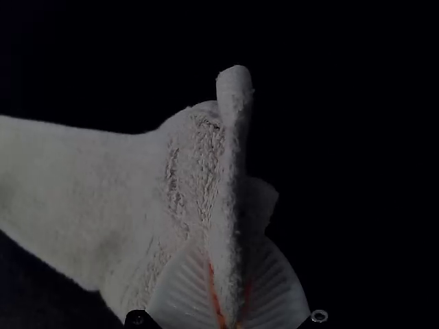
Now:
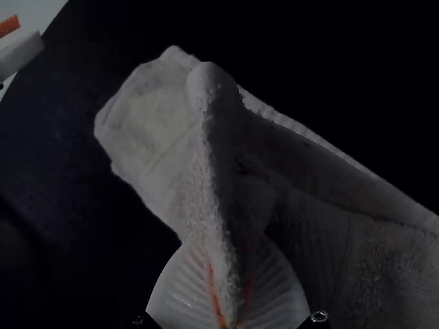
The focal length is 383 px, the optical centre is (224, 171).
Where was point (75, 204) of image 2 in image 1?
out of view
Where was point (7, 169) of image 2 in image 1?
out of view
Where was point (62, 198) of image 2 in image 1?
out of view
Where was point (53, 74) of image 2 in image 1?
out of view
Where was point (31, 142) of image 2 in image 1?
out of view
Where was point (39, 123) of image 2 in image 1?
out of view
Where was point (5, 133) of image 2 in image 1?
out of view
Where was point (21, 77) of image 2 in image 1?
out of view
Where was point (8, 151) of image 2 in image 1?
out of view
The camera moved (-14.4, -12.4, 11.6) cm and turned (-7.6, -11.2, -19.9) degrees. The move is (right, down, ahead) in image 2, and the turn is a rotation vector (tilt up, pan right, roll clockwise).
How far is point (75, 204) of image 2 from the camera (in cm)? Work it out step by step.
Same point in image 1: out of view, so can't triangulate
Depth by eye ≈ 28.7 cm
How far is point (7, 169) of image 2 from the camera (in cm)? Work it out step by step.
Same point in image 1: out of view, so can't triangulate
Depth by eye ≈ 37.2 cm
